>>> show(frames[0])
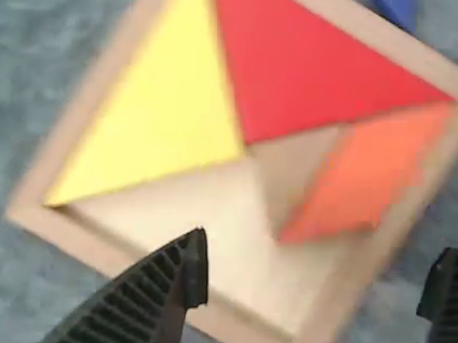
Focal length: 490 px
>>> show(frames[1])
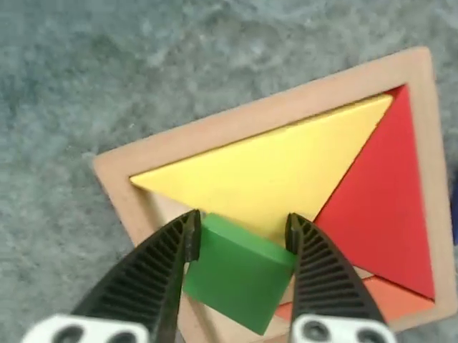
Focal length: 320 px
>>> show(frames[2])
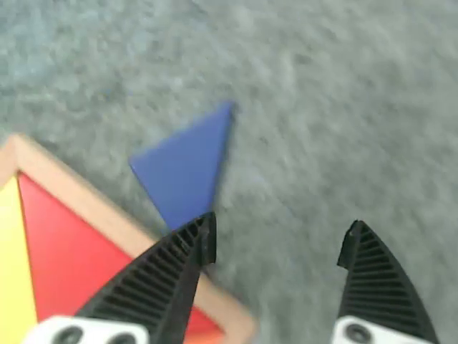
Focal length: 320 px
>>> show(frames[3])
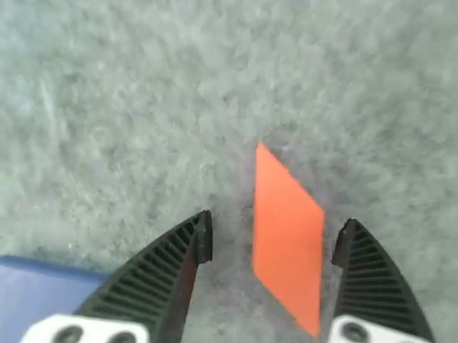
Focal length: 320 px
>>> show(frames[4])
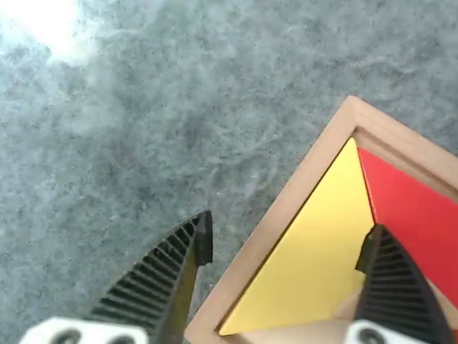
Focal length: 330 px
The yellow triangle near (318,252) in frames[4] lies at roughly 13.2 centimetres from the camera.
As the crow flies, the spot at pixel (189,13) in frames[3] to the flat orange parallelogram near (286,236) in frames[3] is 9.0 centimetres.
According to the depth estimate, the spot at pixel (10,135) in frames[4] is 16.5 centimetres from the camera.
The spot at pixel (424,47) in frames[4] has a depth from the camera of 13.8 centimetres.
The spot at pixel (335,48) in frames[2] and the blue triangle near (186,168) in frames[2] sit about 8.4 centimetres from each other.
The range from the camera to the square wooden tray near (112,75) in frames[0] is 16.9 centimetres.
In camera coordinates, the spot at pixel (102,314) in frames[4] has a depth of 8.2 centimetres.
